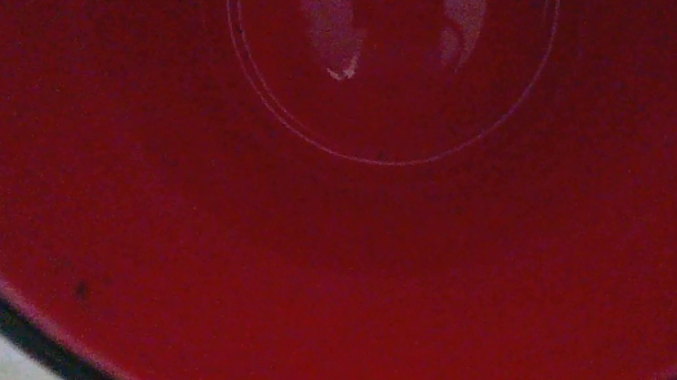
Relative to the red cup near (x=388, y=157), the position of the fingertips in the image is lower.
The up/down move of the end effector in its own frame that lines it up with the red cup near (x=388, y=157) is 1.2 cm up.
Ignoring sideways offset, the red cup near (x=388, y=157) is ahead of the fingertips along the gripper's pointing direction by 4.2 cm.
